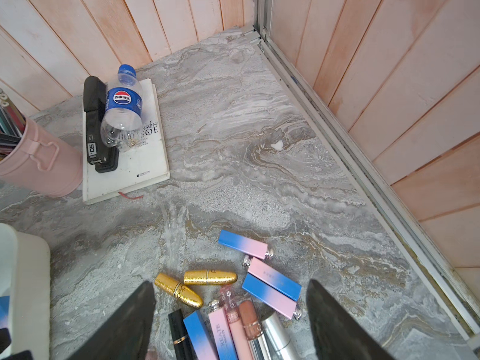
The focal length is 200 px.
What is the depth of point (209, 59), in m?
0.462
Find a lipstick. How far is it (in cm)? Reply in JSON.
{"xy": [172, 285], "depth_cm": 28.0}
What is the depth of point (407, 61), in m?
0.259
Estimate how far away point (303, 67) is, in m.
0.447
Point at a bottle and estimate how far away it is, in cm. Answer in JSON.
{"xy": [121, 119], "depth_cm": 32.4}
